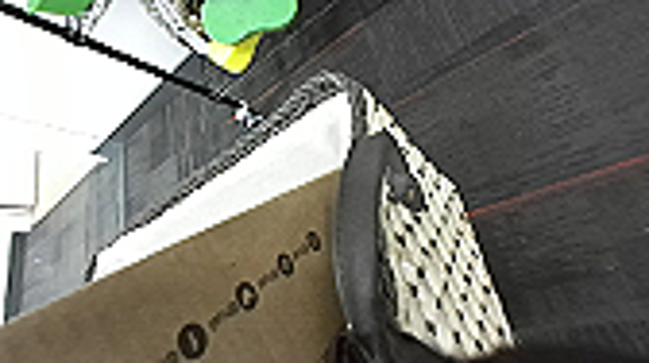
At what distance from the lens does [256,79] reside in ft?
4.093

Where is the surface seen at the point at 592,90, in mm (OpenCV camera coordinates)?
(519, -176, 626)

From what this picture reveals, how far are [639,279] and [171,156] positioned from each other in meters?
1.566

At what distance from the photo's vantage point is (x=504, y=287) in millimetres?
666

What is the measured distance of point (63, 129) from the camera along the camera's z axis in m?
1.637

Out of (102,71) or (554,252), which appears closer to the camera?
(554,252)

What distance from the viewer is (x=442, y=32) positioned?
0.828 metres

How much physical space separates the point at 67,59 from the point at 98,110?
311mm

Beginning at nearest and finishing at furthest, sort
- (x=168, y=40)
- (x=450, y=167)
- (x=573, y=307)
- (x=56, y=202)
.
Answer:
(x=573, y=307) < (x=450, y=167) < (x=168, y=40) < (x=56, y=202)

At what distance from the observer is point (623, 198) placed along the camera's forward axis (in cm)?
57.8

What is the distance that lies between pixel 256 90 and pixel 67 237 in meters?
1.814

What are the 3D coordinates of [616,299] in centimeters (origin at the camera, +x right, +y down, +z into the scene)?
(50.9, 19.4, 56.6)

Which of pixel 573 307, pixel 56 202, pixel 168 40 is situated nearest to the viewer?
pixel 573 307

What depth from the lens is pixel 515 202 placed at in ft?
2.226

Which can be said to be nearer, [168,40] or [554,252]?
[554,252]

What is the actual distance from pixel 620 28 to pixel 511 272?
0.492m

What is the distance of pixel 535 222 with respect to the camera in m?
0.654

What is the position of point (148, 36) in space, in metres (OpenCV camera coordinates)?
(-0.643, -0.571, 1.296)

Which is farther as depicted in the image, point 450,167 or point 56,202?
point 56,202

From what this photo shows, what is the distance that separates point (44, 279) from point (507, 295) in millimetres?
2843

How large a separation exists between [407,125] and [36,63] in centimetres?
141.2

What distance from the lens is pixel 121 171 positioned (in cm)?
182.6

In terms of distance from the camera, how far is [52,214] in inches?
95.92
